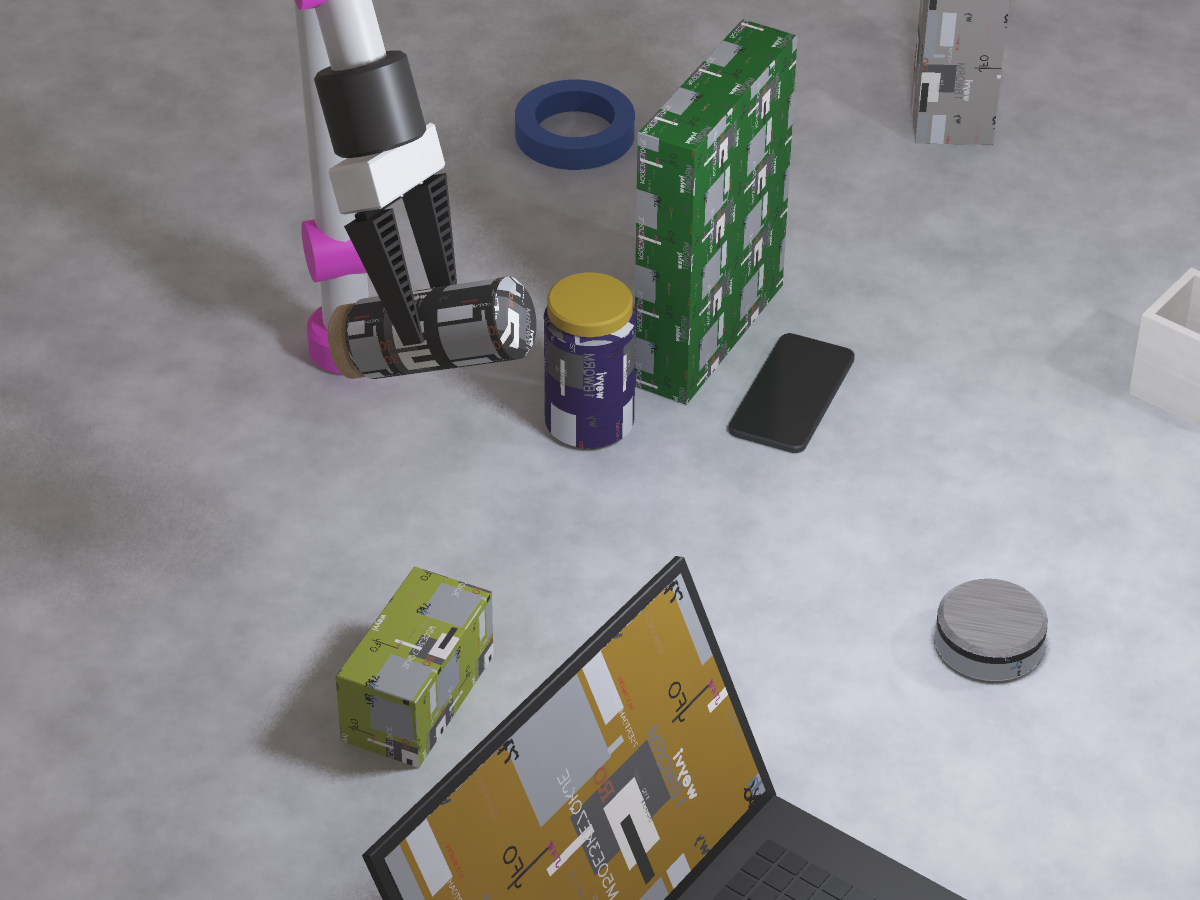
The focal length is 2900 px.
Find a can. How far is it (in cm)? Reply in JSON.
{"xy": [991, 629], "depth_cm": 222.8}
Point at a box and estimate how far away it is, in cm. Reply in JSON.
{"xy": [415, 666], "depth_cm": 214.5}
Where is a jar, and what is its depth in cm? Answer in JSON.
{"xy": [445, 328], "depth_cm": 208.6}
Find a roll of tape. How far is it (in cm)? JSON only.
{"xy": [574, 147], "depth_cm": 271.3}
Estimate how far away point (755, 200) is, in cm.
246.1
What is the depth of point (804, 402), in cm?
246.7
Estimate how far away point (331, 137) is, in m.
2.071
